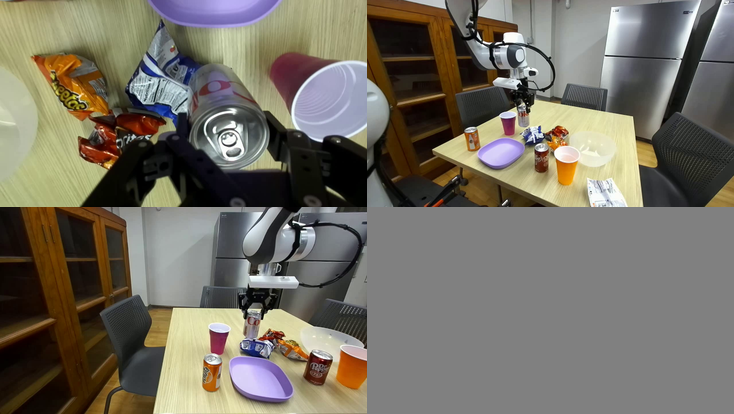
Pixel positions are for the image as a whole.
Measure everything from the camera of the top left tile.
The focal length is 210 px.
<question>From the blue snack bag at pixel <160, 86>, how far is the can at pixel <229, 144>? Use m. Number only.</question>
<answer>0.156</answer>
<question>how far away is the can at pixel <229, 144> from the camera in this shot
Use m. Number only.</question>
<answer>0.149</answer>
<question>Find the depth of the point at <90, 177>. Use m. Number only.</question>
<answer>0.424</answer>
